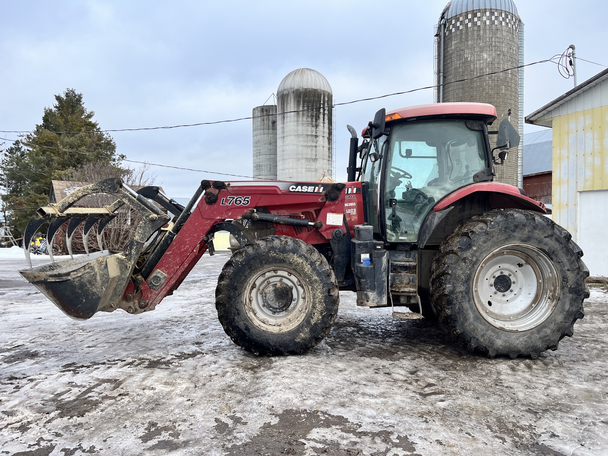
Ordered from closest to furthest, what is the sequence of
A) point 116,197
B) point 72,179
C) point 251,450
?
point 251,450
point 116,197
point 72,179

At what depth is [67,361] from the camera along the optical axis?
12.3 ft

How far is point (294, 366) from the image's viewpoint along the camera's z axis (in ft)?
11.3

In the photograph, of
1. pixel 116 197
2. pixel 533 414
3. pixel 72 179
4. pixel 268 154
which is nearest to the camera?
pixel 533 414

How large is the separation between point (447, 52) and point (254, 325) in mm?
14176

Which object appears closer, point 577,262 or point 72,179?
point 577,262

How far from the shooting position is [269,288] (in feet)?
12.4

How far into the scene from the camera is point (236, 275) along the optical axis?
146 inches

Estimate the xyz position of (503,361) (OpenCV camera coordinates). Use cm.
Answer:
(172, 116, 361)

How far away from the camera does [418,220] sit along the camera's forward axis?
4.16m

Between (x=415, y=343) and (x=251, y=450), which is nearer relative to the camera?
(x=251, y=450)

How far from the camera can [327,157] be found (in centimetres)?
2002

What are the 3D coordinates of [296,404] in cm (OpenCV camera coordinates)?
(-5, 116, 276)

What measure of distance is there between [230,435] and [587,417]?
2.20 meters

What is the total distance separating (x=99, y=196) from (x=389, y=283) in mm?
19507

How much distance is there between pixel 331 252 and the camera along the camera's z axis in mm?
4352

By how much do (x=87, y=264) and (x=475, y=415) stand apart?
3215 millimetres

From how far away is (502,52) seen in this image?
13977 millimetres

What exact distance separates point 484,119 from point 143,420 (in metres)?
4.06

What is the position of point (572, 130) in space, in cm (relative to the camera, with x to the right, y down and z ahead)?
(649, -234, 1009)

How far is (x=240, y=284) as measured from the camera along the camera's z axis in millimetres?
3713

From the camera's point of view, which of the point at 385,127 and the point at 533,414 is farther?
the point at 385,127

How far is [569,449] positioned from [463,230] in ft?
6.16
